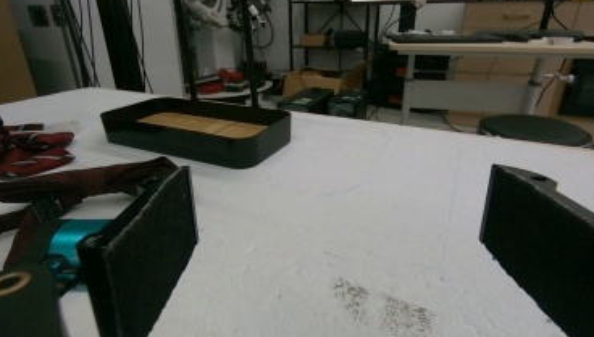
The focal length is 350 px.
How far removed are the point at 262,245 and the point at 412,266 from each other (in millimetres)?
91

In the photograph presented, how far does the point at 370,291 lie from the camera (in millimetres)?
183

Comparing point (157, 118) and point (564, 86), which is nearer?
point (157, 118)

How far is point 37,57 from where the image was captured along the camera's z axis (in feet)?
6.75

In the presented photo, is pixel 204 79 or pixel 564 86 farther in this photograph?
pixel 204 79

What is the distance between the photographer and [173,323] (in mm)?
167

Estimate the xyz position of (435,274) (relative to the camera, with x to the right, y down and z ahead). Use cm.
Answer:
(7.7, 5.9, 19.3)

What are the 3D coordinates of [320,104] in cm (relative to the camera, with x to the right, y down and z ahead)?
(11.9, -32.6, 177.7)

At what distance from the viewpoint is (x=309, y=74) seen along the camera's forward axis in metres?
2.72

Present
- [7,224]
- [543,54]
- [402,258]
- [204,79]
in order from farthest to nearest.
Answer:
1. [204,79]
2. [543,54]
3. [7,224]
4. [402,258]

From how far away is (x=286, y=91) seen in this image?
2.84 meters

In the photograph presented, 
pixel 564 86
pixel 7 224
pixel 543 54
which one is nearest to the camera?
pixel 7 224

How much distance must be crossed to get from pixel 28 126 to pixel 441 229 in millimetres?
436

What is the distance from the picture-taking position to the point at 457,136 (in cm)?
39.5

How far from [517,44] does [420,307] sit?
59.57 inches

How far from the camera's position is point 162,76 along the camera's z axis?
7.080ft

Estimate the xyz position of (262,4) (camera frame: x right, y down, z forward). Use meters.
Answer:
(-0.304, -1.448, 3.086)

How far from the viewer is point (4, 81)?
1.66 m

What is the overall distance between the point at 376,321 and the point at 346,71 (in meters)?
2.64

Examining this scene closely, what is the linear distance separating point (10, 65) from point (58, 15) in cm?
39.5

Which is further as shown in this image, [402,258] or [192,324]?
[402,258]

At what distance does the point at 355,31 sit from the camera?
9.581 ft

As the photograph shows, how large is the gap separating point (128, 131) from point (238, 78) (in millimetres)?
2755
